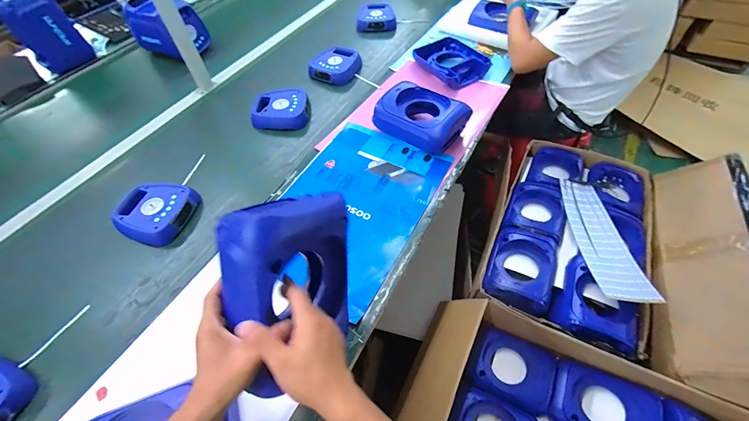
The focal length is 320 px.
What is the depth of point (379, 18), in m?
1.253
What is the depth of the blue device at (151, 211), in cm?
78.7
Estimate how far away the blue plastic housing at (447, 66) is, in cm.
107.1
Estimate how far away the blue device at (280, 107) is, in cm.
101.0
